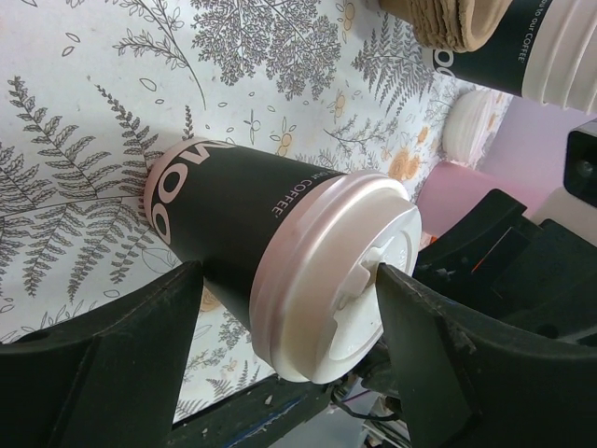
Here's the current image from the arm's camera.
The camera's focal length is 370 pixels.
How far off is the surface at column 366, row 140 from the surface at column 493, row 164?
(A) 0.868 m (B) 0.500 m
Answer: (B)
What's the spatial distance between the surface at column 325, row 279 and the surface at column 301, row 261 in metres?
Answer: 0.009 m
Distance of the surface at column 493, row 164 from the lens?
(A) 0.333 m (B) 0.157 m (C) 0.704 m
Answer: (C)
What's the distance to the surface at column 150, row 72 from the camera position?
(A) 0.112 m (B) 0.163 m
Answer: (B)
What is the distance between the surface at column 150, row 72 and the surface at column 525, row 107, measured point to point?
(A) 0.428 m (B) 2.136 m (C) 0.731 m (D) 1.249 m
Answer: (C)
